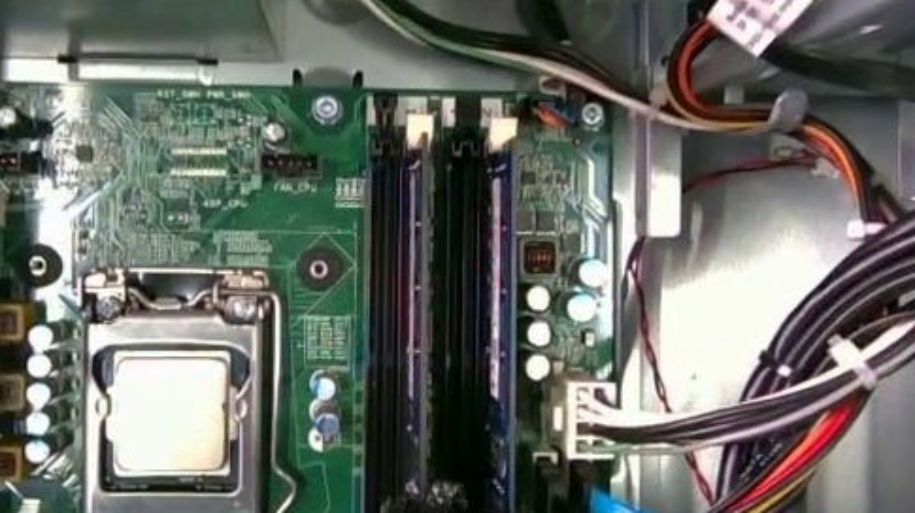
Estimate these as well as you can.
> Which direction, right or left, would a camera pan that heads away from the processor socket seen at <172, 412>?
right
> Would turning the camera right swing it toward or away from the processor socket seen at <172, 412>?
away from
